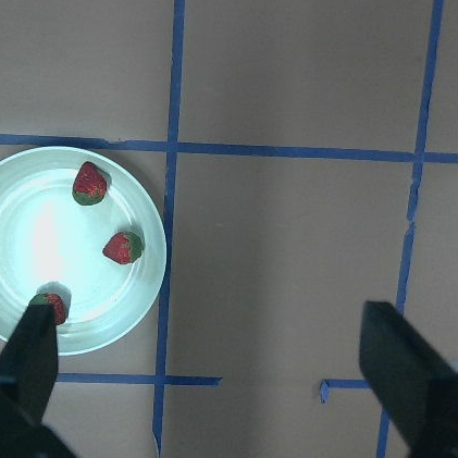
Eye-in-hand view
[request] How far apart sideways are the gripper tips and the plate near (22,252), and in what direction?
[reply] Left: 6.2 in
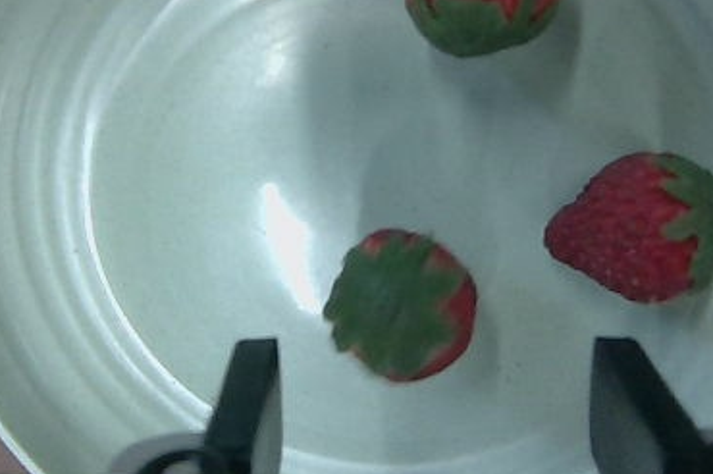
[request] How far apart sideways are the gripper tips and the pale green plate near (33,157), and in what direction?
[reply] Left: 3.4 in
